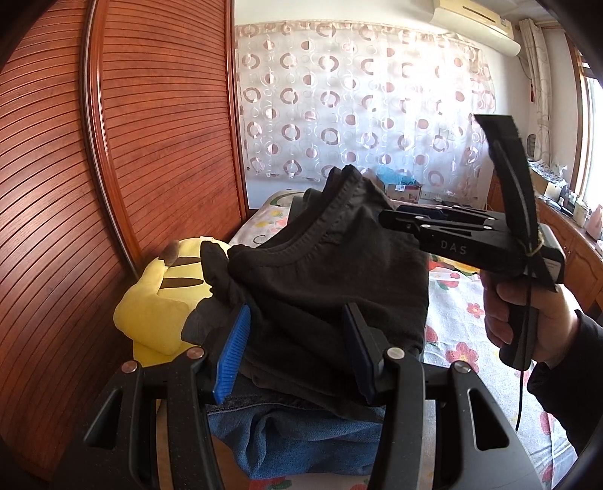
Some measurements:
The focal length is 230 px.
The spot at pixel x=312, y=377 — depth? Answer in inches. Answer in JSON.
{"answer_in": 4.4}
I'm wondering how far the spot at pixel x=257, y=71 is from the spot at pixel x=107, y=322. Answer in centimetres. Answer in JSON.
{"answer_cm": 190.7}
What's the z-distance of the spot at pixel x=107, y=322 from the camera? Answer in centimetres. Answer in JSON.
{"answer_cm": 35.3}
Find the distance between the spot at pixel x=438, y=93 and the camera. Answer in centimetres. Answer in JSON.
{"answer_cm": 122.4}
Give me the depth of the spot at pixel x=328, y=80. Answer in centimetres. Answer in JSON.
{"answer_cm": 138.4}
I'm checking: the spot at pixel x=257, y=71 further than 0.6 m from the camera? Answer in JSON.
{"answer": true}
